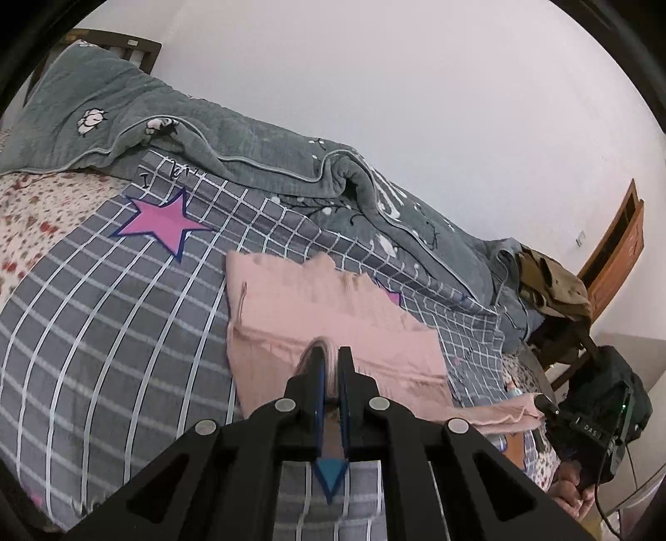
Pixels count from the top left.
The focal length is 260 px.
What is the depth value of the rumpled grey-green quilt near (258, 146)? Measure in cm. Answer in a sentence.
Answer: The range from the camera to the rumpled grey-green quilt near (258, 146) is 47.8 cm.
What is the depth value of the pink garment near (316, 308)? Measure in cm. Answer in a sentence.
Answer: The range from the camera to the pink garment near (316, 308) is 36.5 cm.
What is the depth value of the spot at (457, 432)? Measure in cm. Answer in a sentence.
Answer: The range from the camera to the spot at (457, 432) is 6.2 cm.
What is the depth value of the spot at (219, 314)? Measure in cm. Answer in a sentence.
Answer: The range from the camera to the spot at (219, 314) is 28.7 cm.
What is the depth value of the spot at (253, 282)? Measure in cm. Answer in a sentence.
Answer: The range from the camera to the spot at (253, 282) is 32.5 cm.
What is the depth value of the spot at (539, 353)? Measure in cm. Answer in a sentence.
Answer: The range from the camera to the spot at (539, 353) is 79.5 cm.
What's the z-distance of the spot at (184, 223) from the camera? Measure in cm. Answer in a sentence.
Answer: The spot at (184, 223) lies at roughly 35.6 cm from the camera.
